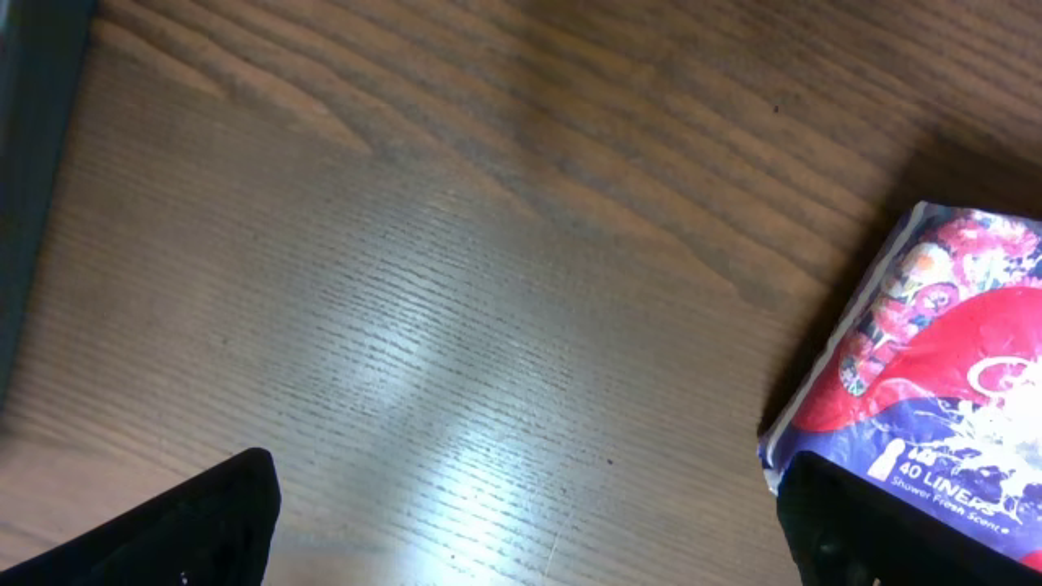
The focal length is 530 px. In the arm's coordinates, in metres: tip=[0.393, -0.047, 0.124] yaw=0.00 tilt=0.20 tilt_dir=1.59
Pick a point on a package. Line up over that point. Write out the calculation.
Package: pixel (914, 407)
Spot straight below the gripper: (521, 296)
Gap right in the image ~ 0.130 m
Gap up in the image ~ -0.021 m
Image right, in the arm's axes = (cos(yaw), sin(yaw)) = (cos(0.00), sin(0.00)) = (1.000, 0.000)
Image up, in the arm's axes = (-sin(yaw), cos(yaw)) = (0.000, 1.000)
Move = gap right * image right + gap up * image up = 0.130 * (1.000, 0.000) + (-0.021) * (0.000, 1.000) = (0.130, -0.021) m
Goal = tip + move = (0.393, -0.047) + (0.130, -0.021) = (0.523, -0.068) m
Distance to move = sqrt(0.130**2 + (-0.021)**2) = 0.132 m
Lined up before moving (within 0.02 m)? 0.132 >= 0.02, so no
